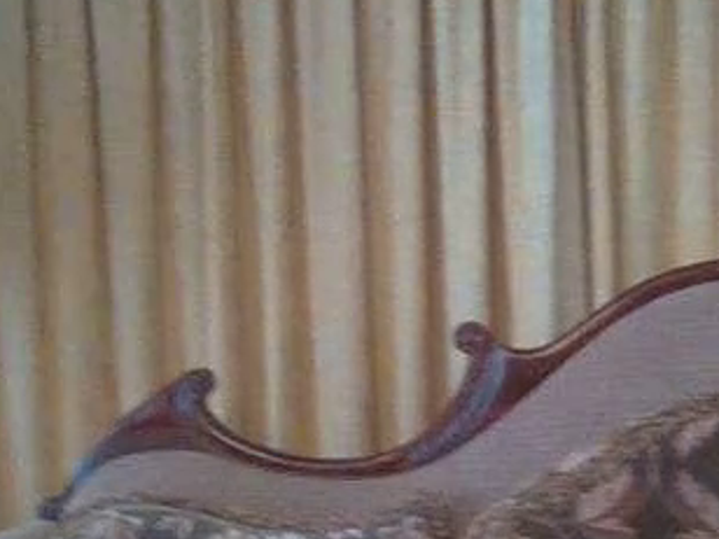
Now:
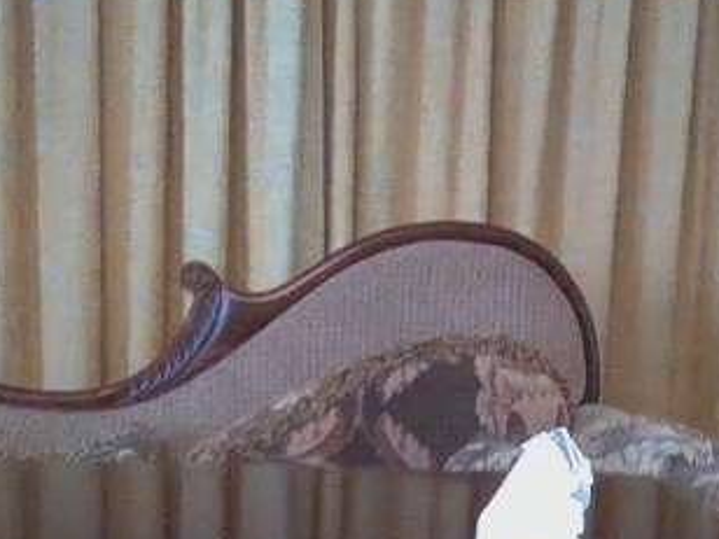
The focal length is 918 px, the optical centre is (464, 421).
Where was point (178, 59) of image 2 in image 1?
[434, 123]
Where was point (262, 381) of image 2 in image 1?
[545, 441]
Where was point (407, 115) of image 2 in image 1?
[665, 151]
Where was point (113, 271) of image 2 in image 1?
[380, 335]
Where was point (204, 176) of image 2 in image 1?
[464, 234]
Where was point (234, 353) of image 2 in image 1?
[512, 413]
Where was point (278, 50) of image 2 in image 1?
[532, 101]
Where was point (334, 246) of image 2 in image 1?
[600, 294]
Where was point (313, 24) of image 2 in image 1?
[566, 71]
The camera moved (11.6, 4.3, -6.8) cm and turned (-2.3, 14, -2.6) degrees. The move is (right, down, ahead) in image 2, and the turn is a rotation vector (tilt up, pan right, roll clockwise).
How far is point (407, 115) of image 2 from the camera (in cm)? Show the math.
In image 1: (665, 151)
Lens distortion: small
Corrected for the turn = (665, 151) rotated by (2.3, -14, 2.6) degrees = (451, 122)
Disparity in x = 451 − 407 = 44 px
Pixels from centre = 451 − 464 = -13 px
Depth = (focal length × move right − pixels from centre × move ahead) ÷ disparity = (918 × 11.6 − (-13) × (-6.8)) ÷ 44 = (10648.8 − 88.4) ÷ 44 = 10560.4 ÷ 44 = 240.0 cm
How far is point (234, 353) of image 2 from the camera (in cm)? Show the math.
In image 1: (512, 413)
Lens distortion: small
Corrected for the turn = (512, 413) rotated by (2.3, -14, 2.6) degrees = (287, 373)
Disparity in x = 287 − 234 = 53 px
Pixels from centre = 287 − 464 = -177 px
Depth = (focal length × move right − pixels from centre × move ahead) ÷ disparity = (918 × 11.6 − (-177) × (-6.8)) ÷ 53 = (10648.8 − 1203.6) ÷ 53 = 9445.2 ÷ 53 = 178.2 cm
